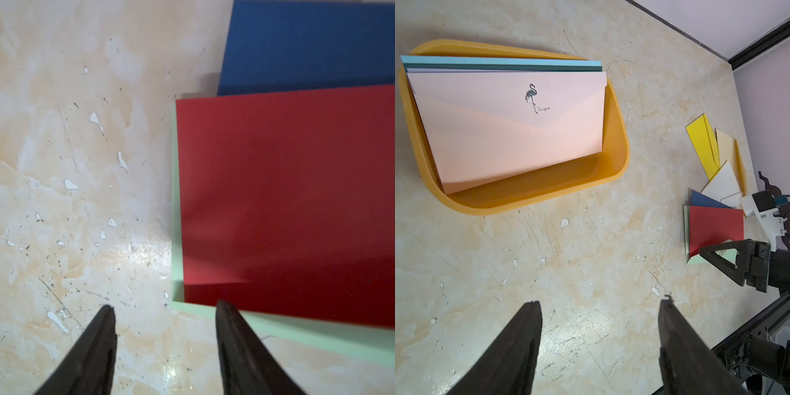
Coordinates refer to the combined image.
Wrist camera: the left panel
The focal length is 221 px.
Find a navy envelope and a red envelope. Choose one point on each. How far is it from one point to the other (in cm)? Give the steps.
Navy envelope: pixel (354, 44), depth ~ 7.9 cm
Red envelope: pixel (337, 191), depth ~ 8.5 cm
Difference across the image ~ 5.0 cm
Depth difference = 8.5 - 7.9 = 0.6 cm
Distance = sqrt(difference across the image**2 + depth difference**2) = sqrt(5.0**2 + 0.6**2) = 5.0 cm
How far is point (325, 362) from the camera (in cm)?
11.3
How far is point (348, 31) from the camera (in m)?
0.079
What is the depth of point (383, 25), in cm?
7.7
